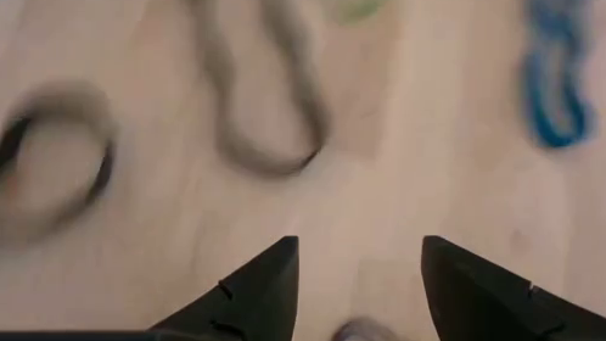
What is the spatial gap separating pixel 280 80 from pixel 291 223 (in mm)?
76

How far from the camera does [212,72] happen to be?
0.664 feet

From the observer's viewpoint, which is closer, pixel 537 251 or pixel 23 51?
pixel 23 51

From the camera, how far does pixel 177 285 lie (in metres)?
0.17

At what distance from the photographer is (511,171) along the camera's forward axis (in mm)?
242

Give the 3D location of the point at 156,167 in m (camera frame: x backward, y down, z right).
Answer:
(-0.184, -0.001, -0.067)

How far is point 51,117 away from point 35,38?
38mm

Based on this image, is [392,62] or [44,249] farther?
[392,62]

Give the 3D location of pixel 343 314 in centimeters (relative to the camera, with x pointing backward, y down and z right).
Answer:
(-19.1, 7.1, 2.0)

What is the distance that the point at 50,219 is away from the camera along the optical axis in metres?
0.17

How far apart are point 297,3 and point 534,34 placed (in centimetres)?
17.6

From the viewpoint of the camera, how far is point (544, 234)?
9.36 inches

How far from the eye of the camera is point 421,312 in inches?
7.98

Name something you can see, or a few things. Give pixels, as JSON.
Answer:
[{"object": "tan band", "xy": [258, 98]}]

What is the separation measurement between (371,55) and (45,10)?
165 mm

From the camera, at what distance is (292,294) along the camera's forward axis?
9.3cm

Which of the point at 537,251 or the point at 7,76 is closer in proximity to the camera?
the point at 7,76

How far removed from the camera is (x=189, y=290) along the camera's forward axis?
6.90 inches
